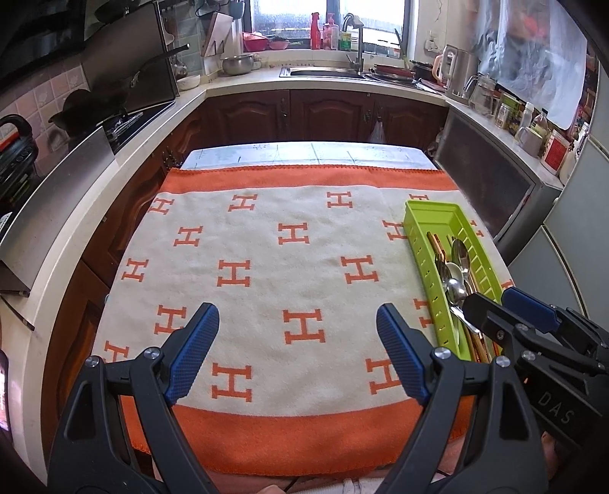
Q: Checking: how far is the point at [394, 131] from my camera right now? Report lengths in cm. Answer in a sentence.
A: It's roughly 93.7 cm from the lens.
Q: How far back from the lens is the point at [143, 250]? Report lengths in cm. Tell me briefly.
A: Close to 33.1 cm.
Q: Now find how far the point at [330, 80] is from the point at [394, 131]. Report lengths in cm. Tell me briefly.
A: Around 37.8 cm.
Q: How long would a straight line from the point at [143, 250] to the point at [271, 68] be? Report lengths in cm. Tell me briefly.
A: Estimated: 123.3 cm.
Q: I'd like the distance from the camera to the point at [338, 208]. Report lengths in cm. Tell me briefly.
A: About 39.9 cm from the camera.
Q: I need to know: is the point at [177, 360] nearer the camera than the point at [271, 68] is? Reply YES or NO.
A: YES
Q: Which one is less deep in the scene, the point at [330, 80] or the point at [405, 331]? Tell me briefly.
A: Closer: the point at [405, 331]
